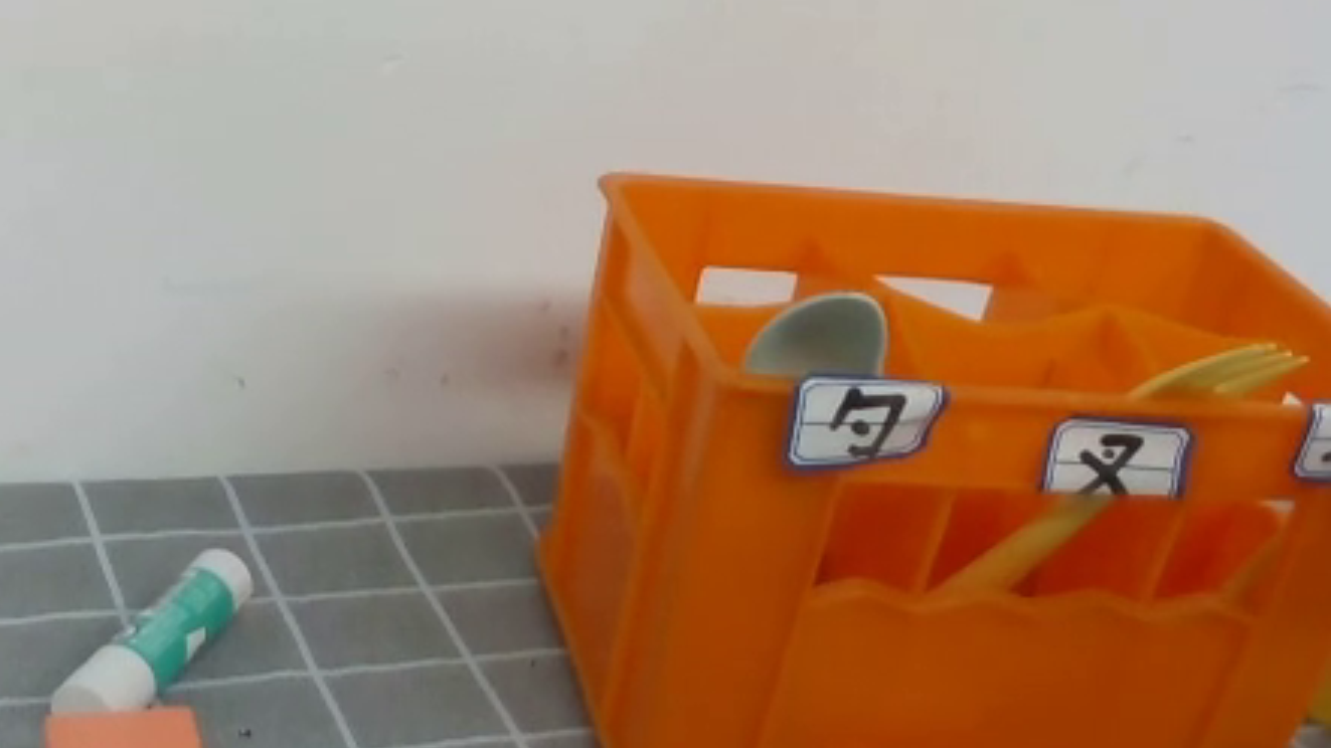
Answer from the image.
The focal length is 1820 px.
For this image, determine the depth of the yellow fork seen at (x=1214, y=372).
18.2 inches.
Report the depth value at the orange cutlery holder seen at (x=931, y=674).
19.5 inches.
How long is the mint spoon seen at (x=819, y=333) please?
1.3 inches.
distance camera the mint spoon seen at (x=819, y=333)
17.6 inches.
